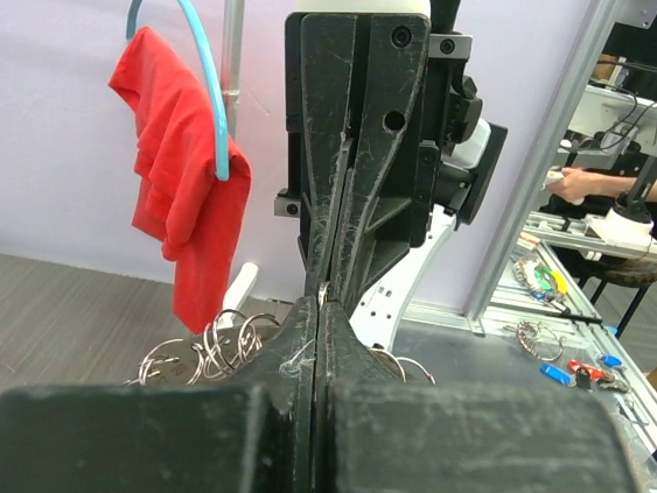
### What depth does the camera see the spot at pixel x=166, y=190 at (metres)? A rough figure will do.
around 0.47 metres

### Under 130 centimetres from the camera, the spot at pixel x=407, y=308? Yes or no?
yes

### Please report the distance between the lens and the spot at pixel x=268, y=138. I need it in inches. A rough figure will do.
around 28 inches

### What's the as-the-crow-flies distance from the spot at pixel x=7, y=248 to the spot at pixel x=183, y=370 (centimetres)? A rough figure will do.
around 49 centimetres

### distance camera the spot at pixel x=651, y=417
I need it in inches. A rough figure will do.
around 28 inches

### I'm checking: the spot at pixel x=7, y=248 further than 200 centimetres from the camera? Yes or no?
no

